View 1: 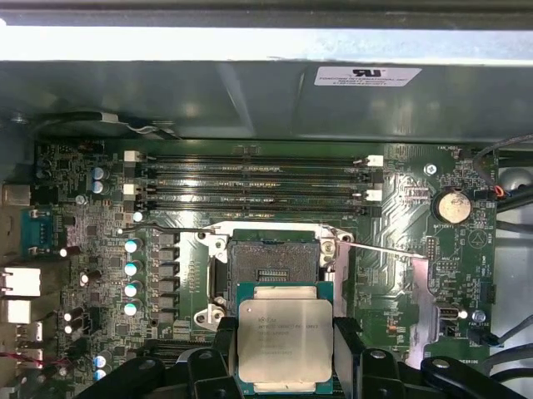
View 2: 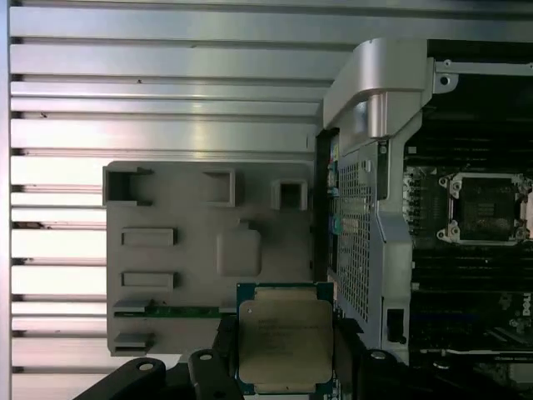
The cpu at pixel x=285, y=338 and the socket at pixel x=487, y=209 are 30 cm apart.
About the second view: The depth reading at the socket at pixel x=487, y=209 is 34 cm.
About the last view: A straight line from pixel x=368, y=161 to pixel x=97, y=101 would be 29 cm long.
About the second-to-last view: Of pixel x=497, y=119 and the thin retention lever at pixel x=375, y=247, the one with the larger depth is the thin retention lever at pixel x=375, y=247.
